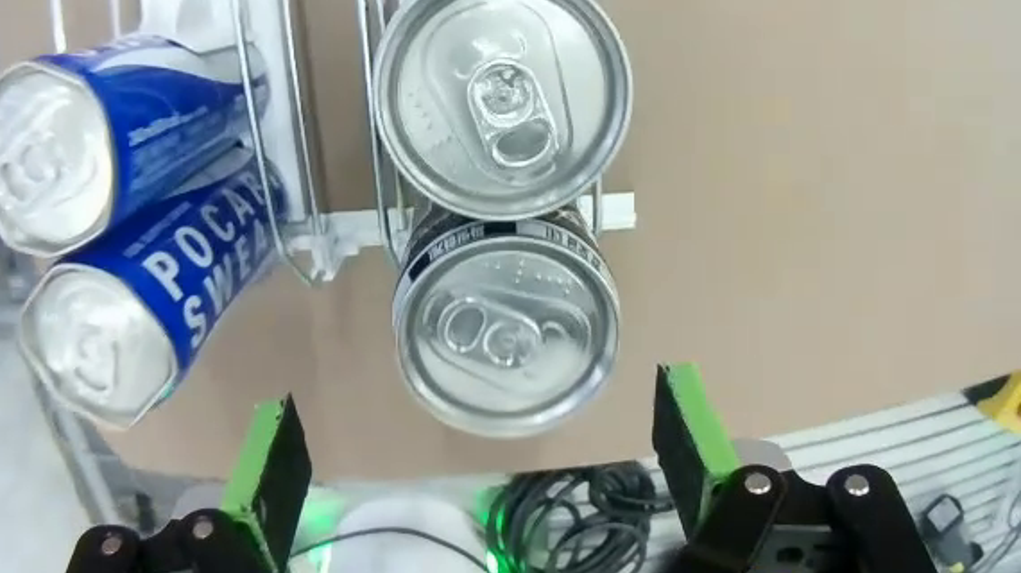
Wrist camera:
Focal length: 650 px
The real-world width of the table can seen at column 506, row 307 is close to 2 in.
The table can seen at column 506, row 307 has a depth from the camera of 6 in.
